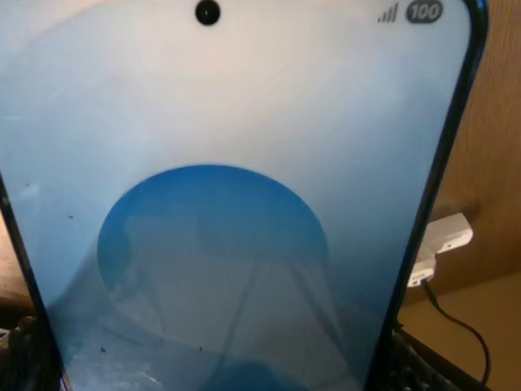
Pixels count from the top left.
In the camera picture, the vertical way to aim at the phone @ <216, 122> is up.
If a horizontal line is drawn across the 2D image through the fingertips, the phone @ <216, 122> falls above it.
